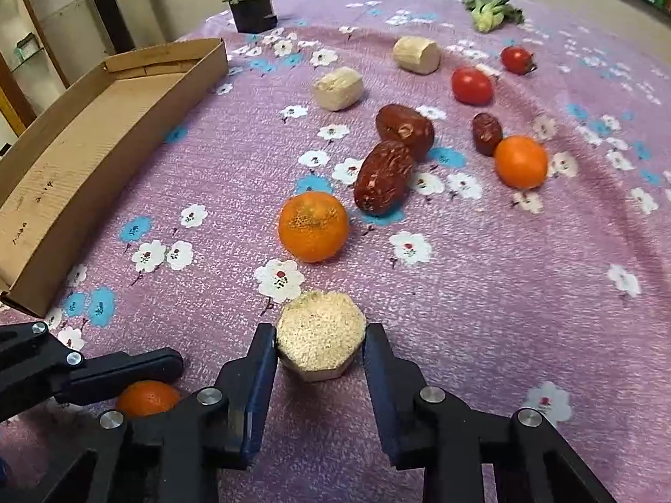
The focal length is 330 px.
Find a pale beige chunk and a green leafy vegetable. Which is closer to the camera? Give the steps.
Pale beige chunk: at (321, 341), depth ≈ 11.1 cm
Green leafy vegetable: at (491, 11), depth ≈ 31.4 cm
Comparison: 11.1 < 31.4
Closer to the camera: pale beige chunk
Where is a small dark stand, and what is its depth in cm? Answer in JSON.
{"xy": [252, 10], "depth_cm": 35.4}
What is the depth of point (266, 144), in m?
0.219
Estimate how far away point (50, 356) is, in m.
0.099
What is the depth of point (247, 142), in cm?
22.4
